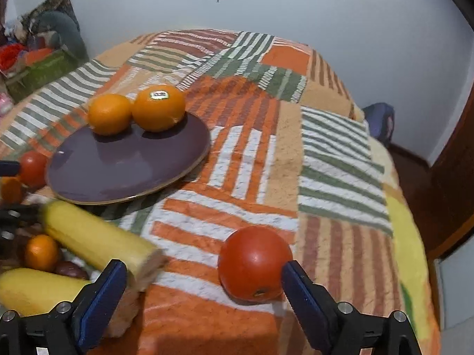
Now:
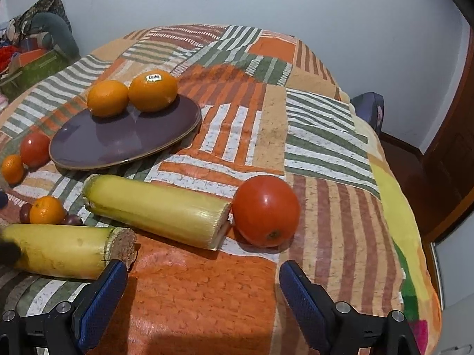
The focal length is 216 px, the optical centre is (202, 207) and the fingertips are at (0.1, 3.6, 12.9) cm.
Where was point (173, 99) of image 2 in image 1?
[179, 118]
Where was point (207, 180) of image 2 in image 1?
[215, 224]
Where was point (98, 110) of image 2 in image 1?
[98, 128]
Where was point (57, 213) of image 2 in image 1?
[54, 254]
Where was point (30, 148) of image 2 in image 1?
[28, 168]
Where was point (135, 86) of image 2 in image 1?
[139, 102]
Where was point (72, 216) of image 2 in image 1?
[67, 264]
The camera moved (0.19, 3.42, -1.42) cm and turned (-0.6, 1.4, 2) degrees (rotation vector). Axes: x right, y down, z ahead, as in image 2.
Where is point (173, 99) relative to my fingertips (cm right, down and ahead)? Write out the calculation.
Same point in image 1: (179, 118)
Lens distortion: too large to triangulate
Depth ~ 25.8 cm
Right of the camera ~ -3.9 cm
Down from the camera ~ -14.4 cm
Offset = (right, down, depth) - fingertips = (-3.9, -14.4, 25.8) - (0.1, 3.6, 12.9) = (-4.0, -18.0, 12.9) cm
Is that point where the fingertips would close? no
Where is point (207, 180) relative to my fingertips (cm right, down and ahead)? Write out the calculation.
Same point in image 1: (215, 224)
Lens distortion: small
Without the rotation = (215, 224) rotated by (0.6, -1.4, -2) degrees = (210, 221)
Parallax in y = 221 - 180 = 41 px
Pixels from centre = 221 - 207 = 14 px
Depth = (focal length * move down - pixels from centre * move ahead) / parallax = (216 * 3.42 - 14 * (-1.42)) / 41 = (738.72 - (-19.88)) / 41 = 758.6 / 41 = 18.5 cm
Right of the camera = (x - centre x) * depth / focal length = (207 - 202) * 18.5 / 216 = 0.4 cm
Down from the camera = (y - centre y) * depth / focal length = (180 - 207) * 18.5 / 216 = -2.3 cm
Offset = (right, down, depth) - fingertips = (0.4, -2.3, 18.5) - (0.1, 3.6, 12.9) = (0.3, -5.9, 5.6) cm
Is that point where the fingertips would close? no
